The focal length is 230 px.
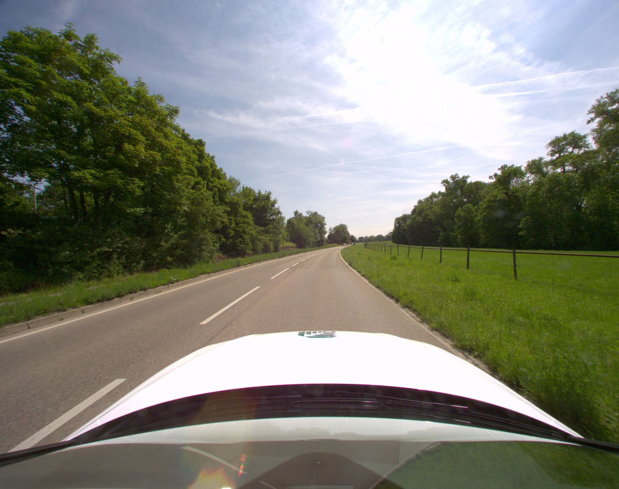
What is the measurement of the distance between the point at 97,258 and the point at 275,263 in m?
10.4

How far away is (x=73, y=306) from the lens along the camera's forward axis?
217 inches

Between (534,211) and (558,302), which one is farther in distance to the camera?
(534,211)

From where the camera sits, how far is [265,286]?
8.41 meters

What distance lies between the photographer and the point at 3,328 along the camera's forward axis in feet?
13.9

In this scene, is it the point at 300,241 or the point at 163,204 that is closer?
the point at 163,204

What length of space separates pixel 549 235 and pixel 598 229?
9.24 meters

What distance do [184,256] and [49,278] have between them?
26.8 ft

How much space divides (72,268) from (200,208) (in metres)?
9.43

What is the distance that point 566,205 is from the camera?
5193cm

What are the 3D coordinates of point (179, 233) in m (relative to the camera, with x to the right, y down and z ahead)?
(-8.71, -0.61, 15.02)

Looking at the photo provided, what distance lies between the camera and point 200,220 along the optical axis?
17.0m

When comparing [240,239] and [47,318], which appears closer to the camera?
[47,318]

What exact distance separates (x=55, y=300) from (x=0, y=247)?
758cm

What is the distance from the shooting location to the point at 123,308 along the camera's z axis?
5.88m

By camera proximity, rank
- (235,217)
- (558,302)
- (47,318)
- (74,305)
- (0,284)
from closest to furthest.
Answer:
(47,318) < (558,302) < (74,305) < (0,284) < (235,217)

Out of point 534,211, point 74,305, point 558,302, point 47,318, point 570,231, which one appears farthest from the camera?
point 534,211

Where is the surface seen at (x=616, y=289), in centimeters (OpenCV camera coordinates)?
(866, 131, 663)

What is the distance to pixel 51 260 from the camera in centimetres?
870

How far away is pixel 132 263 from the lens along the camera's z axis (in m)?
11.9

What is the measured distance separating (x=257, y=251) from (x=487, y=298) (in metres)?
29.5

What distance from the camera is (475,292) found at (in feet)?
20.3

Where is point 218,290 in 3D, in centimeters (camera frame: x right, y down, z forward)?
(-321, 158, 782)
